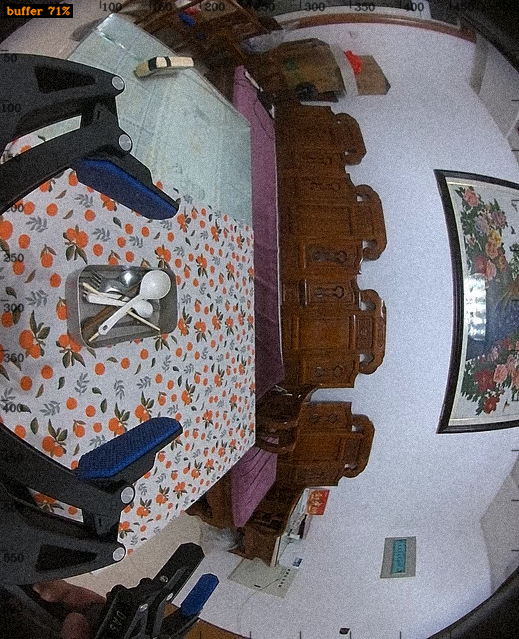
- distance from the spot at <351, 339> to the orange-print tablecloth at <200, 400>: 1.10 meters
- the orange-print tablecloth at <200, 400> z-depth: 0.61 meters
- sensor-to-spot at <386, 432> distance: 1.34 meters
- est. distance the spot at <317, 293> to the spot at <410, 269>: 0.64 meters
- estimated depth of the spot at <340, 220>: 1.38 meters
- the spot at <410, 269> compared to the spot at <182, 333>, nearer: The spot at <182, 333>
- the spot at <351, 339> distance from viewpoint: 1.41 meters
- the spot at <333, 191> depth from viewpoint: 1.38 meters
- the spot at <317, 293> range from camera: 1.44 meters
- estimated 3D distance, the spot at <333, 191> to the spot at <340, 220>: 0.21 meters
